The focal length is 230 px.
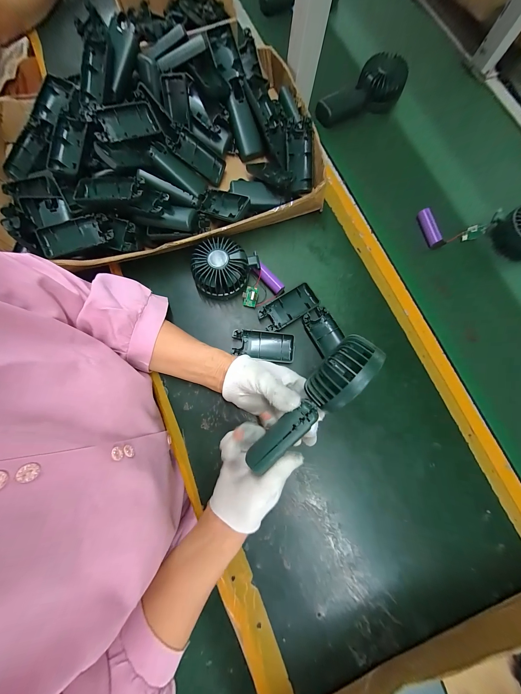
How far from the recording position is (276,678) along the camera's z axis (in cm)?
26.5

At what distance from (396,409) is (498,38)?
75.9cm

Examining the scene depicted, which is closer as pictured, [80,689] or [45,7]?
[80,689]

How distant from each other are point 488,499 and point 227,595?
377 mm

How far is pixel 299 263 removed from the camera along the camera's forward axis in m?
0.395

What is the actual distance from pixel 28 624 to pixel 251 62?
73.8 cm

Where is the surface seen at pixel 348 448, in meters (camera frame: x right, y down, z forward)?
(0.127, 0.148, 0.334)

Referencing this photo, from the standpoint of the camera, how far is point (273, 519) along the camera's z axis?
1.014 feet

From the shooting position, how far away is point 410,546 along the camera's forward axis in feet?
1.014

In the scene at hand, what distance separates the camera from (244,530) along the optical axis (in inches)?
9.56

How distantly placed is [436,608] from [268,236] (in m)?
0.590

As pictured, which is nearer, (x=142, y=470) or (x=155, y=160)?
(x=142, y=470)

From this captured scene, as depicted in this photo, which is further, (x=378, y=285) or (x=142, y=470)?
(x=378, y=285)

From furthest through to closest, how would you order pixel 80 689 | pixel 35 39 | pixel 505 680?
pixel 35 39 → pixel 505 680 → pixel 80 689

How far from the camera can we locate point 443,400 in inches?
13.76

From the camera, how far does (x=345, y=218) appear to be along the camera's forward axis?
416mm

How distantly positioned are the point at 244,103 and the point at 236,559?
69.5 cm

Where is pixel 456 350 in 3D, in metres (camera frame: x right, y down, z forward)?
(0.350, 0.007, 0.423)

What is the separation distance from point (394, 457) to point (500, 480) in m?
0.148

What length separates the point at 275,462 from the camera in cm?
24.6

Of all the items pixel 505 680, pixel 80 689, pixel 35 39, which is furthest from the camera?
pixel 35 39

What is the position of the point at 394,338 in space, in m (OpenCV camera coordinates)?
(0.209, -0.012, 0.367)

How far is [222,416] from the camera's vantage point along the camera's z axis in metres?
0.336
